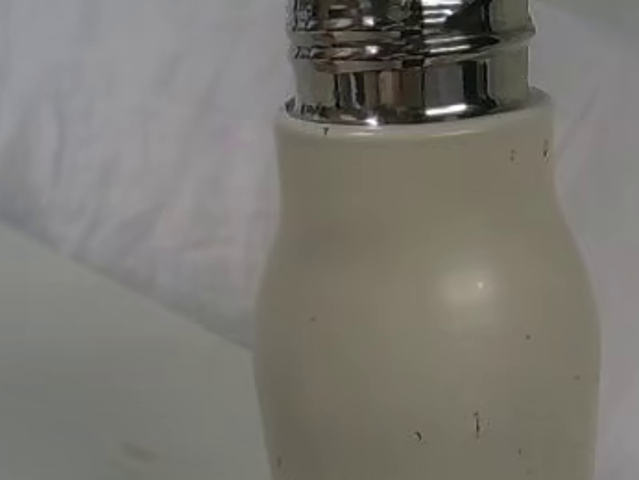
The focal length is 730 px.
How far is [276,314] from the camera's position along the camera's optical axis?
126 mm

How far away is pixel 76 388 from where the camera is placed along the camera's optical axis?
0.47 meters

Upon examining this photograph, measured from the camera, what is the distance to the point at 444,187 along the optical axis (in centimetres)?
11.0

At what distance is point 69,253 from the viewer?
2.284 ft

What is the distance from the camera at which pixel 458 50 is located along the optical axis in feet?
0.36

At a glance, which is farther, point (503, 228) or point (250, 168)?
point (250, 168)

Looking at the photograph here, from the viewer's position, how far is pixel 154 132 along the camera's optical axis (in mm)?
641

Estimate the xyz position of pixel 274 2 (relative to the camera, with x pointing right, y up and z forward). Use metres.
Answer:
(-0.033, 0.181, 0.584)

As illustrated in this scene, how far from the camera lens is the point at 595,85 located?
1.639 feet

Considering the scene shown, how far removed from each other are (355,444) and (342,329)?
0.065 feet

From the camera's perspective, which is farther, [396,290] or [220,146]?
[220,146]

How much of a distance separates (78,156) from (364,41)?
60.5 centimetres

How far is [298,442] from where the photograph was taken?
0.415 feet

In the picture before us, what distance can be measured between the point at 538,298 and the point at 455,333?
0.02 m

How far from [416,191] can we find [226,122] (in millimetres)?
518

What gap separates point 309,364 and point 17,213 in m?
0.65

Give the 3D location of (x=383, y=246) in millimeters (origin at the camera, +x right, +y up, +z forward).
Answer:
(10, -1, 112)

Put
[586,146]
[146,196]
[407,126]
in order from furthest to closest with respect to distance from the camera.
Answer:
[146,196] > [586,146] > [407,126]

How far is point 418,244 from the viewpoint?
0.365ft

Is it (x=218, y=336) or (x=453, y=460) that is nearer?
(x=453, y=460)

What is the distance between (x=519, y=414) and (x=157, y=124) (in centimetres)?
56.2

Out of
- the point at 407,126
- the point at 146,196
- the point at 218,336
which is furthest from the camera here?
the point at 146,196

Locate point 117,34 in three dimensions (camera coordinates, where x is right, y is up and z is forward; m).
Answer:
(-0.164, 0.168, 0.640)
